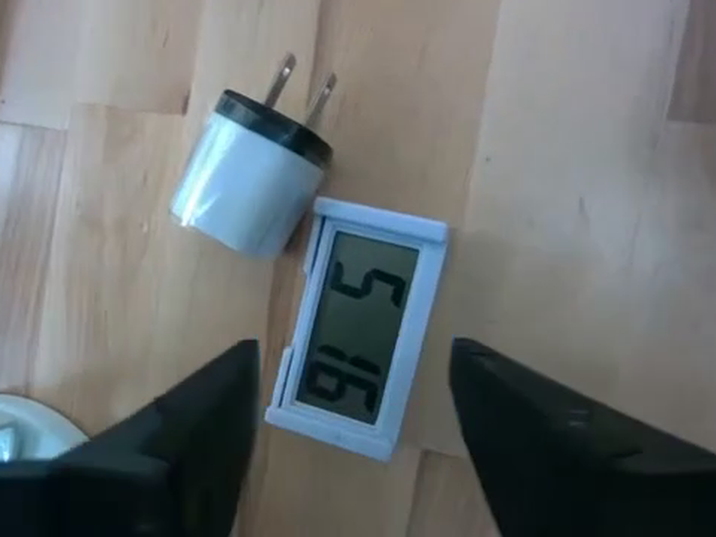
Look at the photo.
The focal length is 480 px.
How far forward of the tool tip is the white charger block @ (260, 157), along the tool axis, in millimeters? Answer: About 19 millimeters
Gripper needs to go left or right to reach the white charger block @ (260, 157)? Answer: Left
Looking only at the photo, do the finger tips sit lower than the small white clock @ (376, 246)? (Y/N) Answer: Y
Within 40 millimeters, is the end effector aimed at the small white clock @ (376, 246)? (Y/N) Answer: Y
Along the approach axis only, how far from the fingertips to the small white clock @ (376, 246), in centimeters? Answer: About 2.8 centimeters
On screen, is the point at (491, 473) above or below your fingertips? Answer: Below
